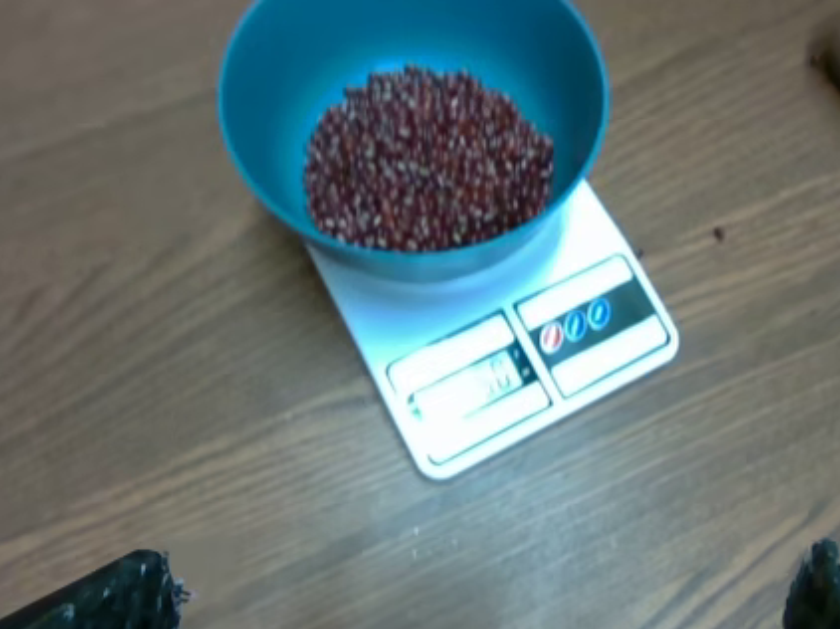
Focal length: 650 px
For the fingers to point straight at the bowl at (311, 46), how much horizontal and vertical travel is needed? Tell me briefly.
Roughly 0.089 metres left and 0.071 metres up.
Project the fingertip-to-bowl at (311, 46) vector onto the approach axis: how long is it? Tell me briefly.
0.281 metres.
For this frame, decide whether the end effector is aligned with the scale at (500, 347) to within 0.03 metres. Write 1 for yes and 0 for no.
0
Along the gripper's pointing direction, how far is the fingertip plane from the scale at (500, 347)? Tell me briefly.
Approx. 0.228 metres.
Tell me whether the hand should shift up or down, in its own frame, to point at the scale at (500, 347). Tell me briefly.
Move the gripper down.
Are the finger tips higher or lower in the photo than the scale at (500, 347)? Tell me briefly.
The finger tips are lower in the photo.
